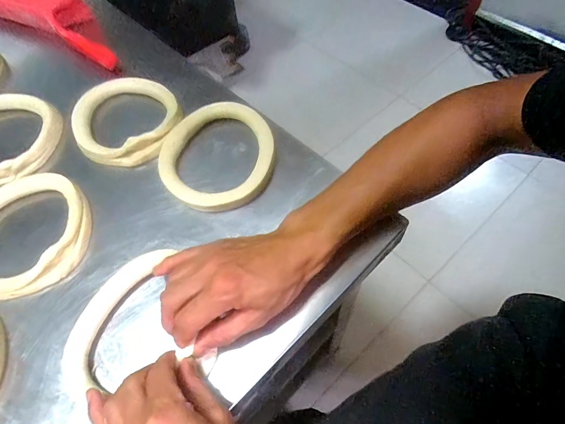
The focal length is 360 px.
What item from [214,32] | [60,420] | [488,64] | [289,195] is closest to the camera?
[60,420]

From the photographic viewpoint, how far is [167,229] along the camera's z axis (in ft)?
1.336

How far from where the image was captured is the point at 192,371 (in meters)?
0.299

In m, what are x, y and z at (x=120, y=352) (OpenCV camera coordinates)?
(-0.155, 0.134, 0.343)

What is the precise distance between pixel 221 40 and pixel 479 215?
1.218 metres

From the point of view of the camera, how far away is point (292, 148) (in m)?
0.449

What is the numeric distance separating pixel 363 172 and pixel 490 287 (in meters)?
1.084

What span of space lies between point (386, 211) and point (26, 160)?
0.450 m

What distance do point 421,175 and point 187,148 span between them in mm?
287

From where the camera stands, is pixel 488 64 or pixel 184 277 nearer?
pixel 184 277

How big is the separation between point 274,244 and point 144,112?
327 millimetres

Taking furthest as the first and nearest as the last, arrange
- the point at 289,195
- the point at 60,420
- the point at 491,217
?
1. the point at 491,217
2. the point at 289,195
3. the point at 60,420

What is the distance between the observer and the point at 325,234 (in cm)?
32.8

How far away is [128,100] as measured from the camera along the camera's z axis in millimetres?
520

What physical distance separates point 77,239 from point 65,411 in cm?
16.8

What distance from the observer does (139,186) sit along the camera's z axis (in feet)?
1.479

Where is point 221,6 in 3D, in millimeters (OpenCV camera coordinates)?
(-237, -802, 1401)

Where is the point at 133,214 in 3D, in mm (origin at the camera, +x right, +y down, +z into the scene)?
(-177, 3, 428)

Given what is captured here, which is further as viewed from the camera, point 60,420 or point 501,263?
point 501,263

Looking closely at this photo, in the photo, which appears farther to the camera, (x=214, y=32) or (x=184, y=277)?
(x=214, y=32)

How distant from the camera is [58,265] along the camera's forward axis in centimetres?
38.3

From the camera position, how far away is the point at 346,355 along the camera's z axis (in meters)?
1.047

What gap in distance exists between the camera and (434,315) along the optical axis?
1149mm
